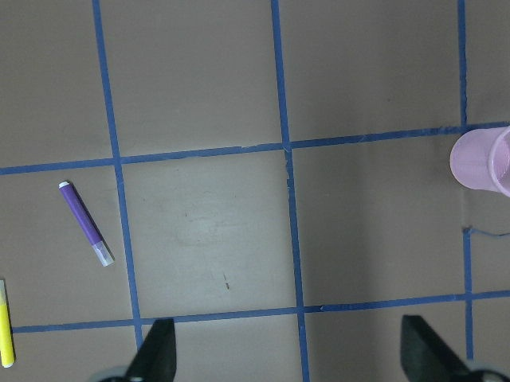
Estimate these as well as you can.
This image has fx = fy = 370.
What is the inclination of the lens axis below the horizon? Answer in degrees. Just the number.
83

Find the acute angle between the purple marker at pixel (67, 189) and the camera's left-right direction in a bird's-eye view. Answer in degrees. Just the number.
64

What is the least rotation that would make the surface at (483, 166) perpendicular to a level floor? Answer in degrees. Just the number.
3

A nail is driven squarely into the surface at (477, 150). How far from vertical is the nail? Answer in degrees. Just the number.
89

